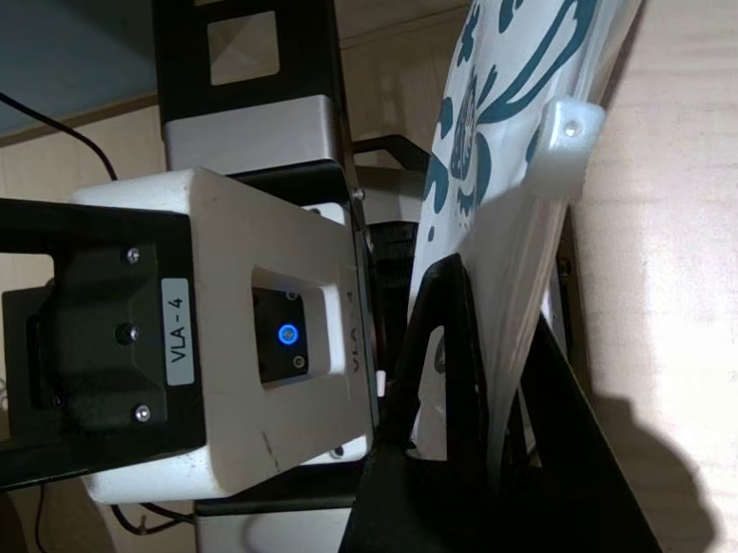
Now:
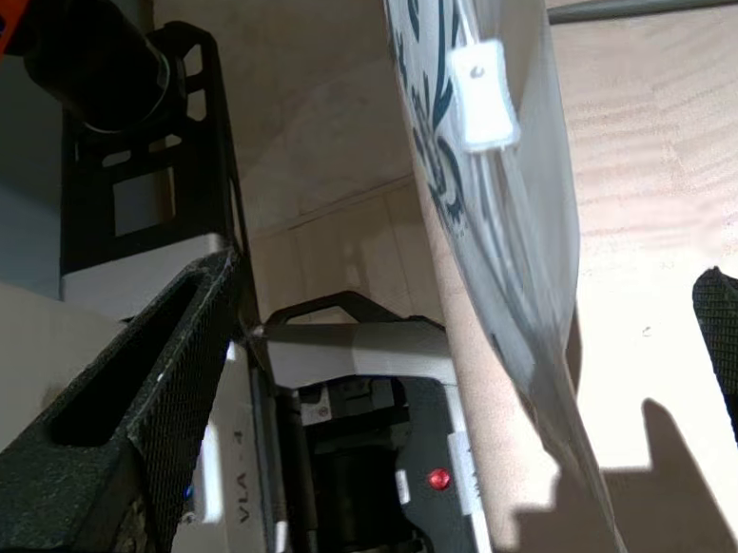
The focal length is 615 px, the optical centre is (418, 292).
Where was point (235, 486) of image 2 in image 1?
[350, 340]
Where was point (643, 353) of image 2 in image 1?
out of view
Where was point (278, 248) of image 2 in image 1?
hidden
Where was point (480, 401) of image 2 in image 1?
[610, 304]
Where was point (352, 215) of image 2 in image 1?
[392, 46]
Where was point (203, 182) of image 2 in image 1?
[309, 36]
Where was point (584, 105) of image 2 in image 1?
out of view
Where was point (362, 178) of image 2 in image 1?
[406, 5]
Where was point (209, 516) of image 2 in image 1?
[334, 367]
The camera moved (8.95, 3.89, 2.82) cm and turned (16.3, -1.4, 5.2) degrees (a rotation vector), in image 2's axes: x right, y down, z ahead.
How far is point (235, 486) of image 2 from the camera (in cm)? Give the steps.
Match in image 1: (350, 340)
Lens distortion: small
Corrected for the turn = (350, 340) rotated by (-16.3, 1.4, -5.2) degrees = (374, 530)
Parallax in x = 374 - 235 = 139 px
Pixels from centre = 374 - 418 = -44 px
Depth = (focal length * move right - pixels from centre * move ahead) / parallax = (615 * 8.95 - (-44) * 2.82) / 139 = (5504.25 - (-124.08)) / 139 = 5628.33 / 139 = 40.5 cm
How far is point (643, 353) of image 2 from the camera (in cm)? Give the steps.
Match in image 1: out of view, so can't triangulate
Estimated depth: about 27.3 cm
